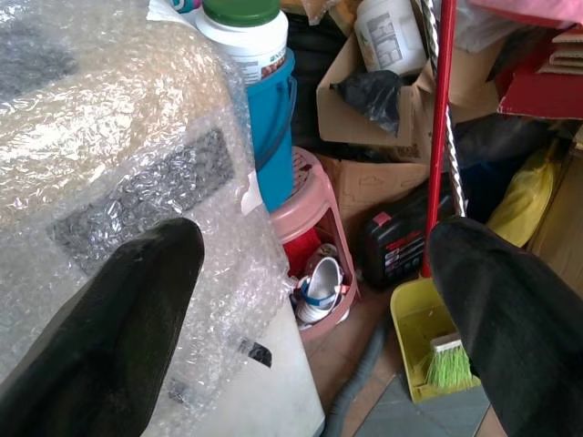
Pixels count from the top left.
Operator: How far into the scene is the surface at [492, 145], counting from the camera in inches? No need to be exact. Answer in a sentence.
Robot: Measured from the camera, the surface at [492, 145] is 36 inches away.
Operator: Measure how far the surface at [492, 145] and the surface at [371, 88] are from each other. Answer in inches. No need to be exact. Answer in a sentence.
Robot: The real-world distance between the surface at [492, 145] and the surface at [371, 88] is approximately 15 inches.
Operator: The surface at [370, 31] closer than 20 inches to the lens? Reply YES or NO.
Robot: NO
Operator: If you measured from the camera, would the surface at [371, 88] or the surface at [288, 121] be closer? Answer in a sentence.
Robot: Between the surface at [371, 88] and the surface at [288, 121], the one closer to the camera is the surface at [288, 121].
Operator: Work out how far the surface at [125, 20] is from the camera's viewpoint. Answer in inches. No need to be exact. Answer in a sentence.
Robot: Looking through the camera, the surface at [125, 20] is about 11 inches away.
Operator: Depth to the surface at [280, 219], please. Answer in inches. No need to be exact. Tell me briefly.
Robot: The surface at [280, 219] sits 29 inches from the camera.
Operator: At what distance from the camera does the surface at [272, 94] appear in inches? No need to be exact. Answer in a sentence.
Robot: The surface at [272, 94] has a depth from the camera of 22 inches.
